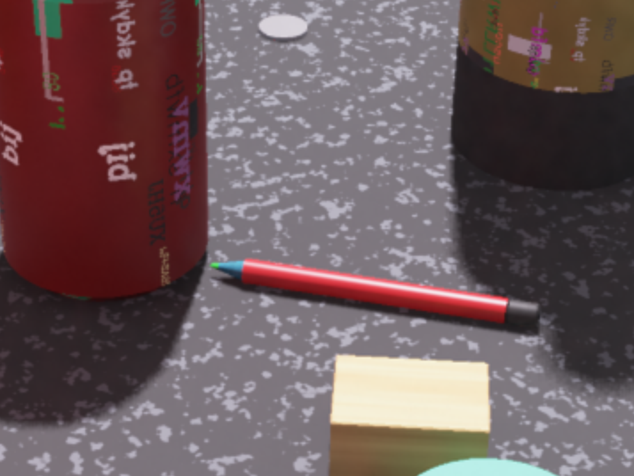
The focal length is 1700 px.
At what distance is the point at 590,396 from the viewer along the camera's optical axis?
0.51 metres

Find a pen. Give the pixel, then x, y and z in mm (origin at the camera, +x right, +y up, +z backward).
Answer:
(384, 292), at (21, -17, -538)

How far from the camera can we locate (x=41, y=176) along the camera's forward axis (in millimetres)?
511

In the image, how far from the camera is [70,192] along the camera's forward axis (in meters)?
0.51

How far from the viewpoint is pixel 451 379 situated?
47.8cm

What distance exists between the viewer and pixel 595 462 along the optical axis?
483 mm

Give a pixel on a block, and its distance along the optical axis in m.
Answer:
[405, 418], 0.463 m

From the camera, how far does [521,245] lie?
57.2cm

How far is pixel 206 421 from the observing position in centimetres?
49.4
